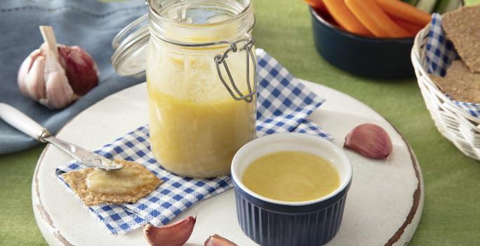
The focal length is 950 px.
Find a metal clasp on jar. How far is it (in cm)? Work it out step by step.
Position in the image: (248, 57)
Edge pixels: (236, 40), (240, 100)
Apparent span = sqrt((240 - 236)**2 + (100 - 40)**2) = 60 px
Actual span ~ 4.5 cm
Distance = focal length * actual span / apparent span = 950 * 4.5 / 60 = 71.2 cm
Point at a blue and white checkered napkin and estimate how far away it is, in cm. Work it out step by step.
Position in the image: (184, 190)
Edge pixels: (94, 216), (309, 89)
Apparent span = sqrt((309 - 94)**2 + (216 - 89)**2) = 250 px
Actual span ~ 21.1 cm
Distance = focal length * actual span / apparent span = 950 * 21.1 / 250 = 80.2 cm
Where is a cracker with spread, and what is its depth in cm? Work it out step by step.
Position in the image: (112, 183)
Edge pixels: (69, 185), (163, 181)
Apparent span = sqrt((163 - 69)**2 + (185 - 181)**2) = 94 px
Actual span ~ 7.4 cm
Distance = focal length * actual span / apparent span = 950 * 7.4 / 94 = 74.8 cm
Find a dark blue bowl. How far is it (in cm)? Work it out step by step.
Position in the image: (362, 51)
Edge pixels: (313, 34), (412, 68)
Apparent span = sqrt((412 - 313)**2 + (68 - 34)**2) = 105 px
Actual span ~ 10.6 cm
Distance = focal length * actual span / apparent span = 950 * 10.6 / 105 = 95.9 cm
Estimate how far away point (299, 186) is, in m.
0.699
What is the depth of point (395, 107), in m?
0.928
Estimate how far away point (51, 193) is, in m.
0.763
